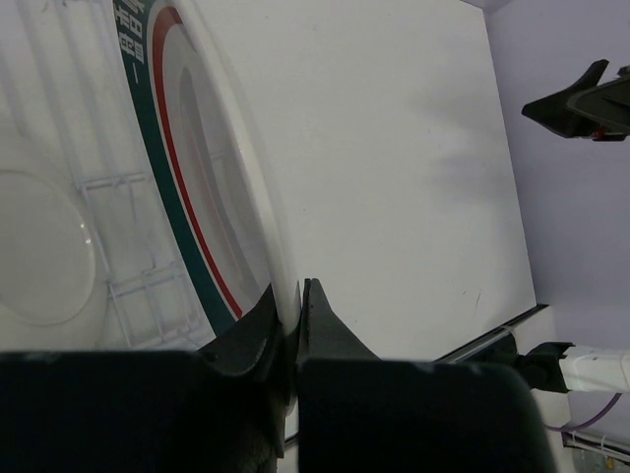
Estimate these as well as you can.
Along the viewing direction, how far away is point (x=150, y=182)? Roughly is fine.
Somewhere near 0.41 metres.
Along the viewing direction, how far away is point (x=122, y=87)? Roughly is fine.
Somewhere near 0.41 metres.
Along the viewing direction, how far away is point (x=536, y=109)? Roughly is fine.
Somewhere near 0.50 metres.
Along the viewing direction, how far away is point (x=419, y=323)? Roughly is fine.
Somewhere near 0.64 metres.
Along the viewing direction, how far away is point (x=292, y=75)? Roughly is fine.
Somewhere near 0.54 metres.
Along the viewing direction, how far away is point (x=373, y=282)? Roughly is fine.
Somewhere near 0.59 metres.
